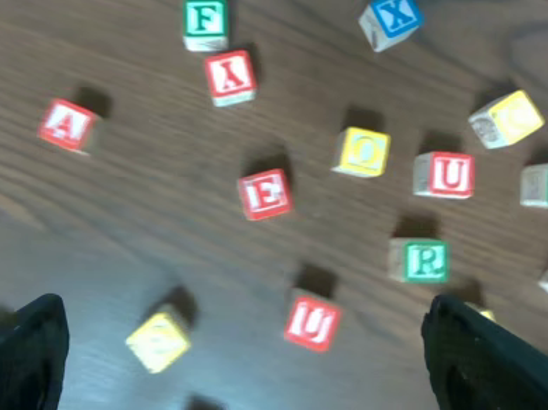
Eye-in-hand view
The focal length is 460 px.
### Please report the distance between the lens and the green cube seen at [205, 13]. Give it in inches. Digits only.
12.9

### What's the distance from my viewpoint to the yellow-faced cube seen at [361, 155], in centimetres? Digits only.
31.9

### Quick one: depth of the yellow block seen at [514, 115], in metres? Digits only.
0.321

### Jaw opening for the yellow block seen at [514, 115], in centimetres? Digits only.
2.9

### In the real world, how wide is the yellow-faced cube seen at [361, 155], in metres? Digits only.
0.034

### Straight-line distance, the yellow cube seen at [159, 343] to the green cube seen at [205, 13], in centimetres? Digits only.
23.1

